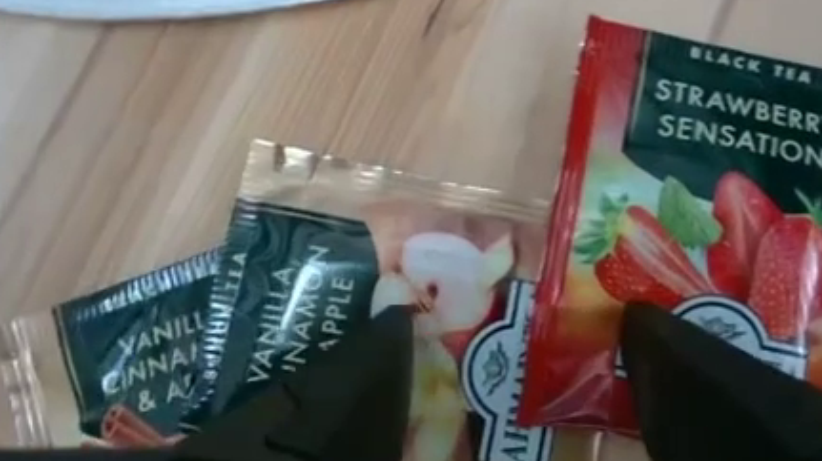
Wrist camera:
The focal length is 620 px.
on the wrist cam picture how far up or down is the pale vanilla-apple sachet at pixel (428, 286) from where the fingers aim
up by 0.005 m
on the wrist cam picture how far up or down is the red strawberry sachet at pixel (731, 240) from where the fingers aim
up by 0.015 m
From the fingertips, how far forward (along the gripper axis) is the pale vanilla-apple sachet at pixel (428, 286)?
0.008 m
Could you work out how far sideways the hand needs to shift to line up with the red strawberry sachet at pixel (731, 240)?
right by 0.037 m
